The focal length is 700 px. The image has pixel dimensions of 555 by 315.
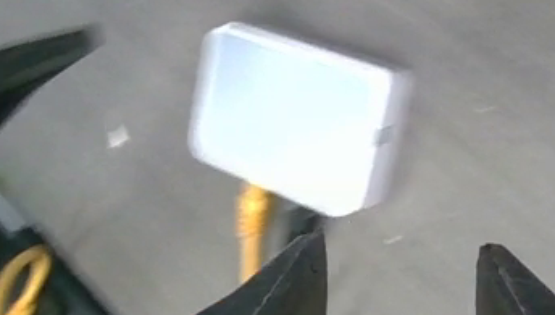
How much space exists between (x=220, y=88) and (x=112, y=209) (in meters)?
0.141

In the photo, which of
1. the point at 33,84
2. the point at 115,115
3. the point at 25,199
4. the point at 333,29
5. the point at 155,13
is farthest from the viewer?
the point at 25,199

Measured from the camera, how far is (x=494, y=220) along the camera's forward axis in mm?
295

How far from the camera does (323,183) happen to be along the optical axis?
324 millimetres

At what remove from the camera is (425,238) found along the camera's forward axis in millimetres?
318

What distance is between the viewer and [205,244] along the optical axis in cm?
41.1

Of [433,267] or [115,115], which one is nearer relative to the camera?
[433,267]

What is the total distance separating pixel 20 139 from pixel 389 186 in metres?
0.292

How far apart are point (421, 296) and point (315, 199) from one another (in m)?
0.068

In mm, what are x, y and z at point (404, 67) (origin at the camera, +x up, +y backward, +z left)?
(42, -317, -59)

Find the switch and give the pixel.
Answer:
(302, 115)

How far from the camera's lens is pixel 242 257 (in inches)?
15.48

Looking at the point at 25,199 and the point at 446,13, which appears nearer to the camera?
the point at 446,13

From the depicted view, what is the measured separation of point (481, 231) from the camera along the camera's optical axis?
11.82 inches

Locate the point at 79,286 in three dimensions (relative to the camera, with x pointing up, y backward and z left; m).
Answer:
(-0.086, -0.490, 0.127)

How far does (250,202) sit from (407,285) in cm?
9.2

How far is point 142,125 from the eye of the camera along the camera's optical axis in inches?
17.09

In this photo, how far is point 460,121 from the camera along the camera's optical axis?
30.2cm
